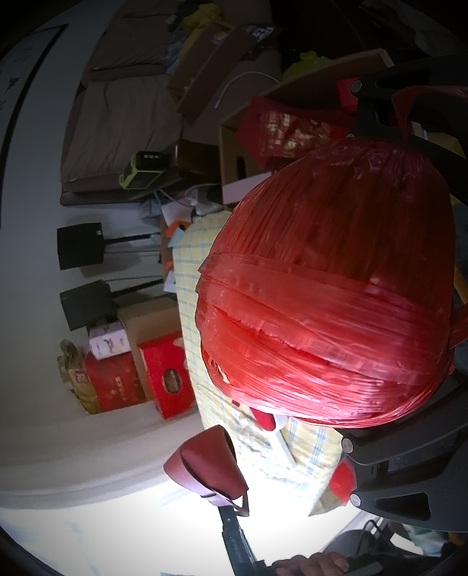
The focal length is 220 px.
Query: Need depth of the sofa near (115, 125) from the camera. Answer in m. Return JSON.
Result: {"value_m": 0.583}
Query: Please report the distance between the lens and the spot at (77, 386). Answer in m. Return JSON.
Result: {"value_m": 0.650}
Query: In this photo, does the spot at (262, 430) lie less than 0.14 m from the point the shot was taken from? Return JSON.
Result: {"value": false}
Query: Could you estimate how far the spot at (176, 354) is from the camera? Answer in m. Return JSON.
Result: {"value_m": 0.784}
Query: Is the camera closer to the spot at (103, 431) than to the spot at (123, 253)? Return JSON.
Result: {"value": true}
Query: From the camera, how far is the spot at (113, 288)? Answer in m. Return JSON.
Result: {"value_m": 1.002}
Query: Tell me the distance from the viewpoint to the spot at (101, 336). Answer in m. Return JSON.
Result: {"value_m": 0.730}
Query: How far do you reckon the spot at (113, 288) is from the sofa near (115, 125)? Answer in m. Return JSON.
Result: {"value_m": 0.777}
